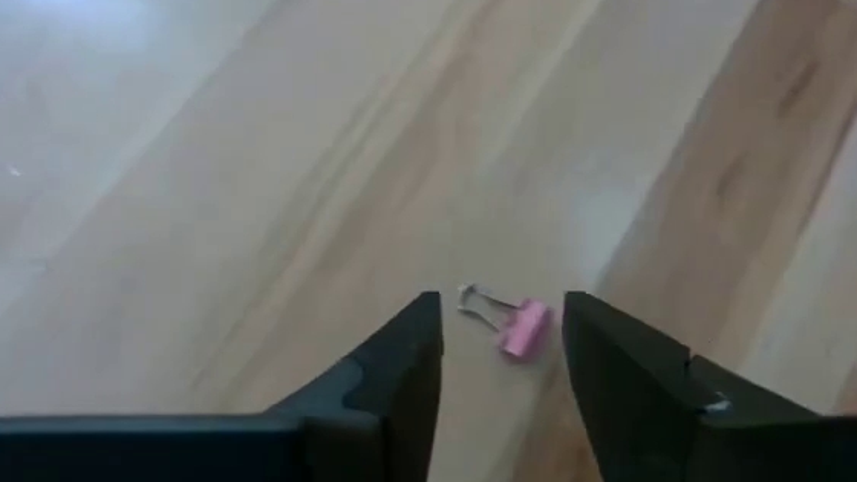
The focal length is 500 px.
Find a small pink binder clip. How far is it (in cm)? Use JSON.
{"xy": [522, 328], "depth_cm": 13.7}
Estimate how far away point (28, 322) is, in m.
0.135
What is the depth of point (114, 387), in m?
0.131
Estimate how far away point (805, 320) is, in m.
0.138
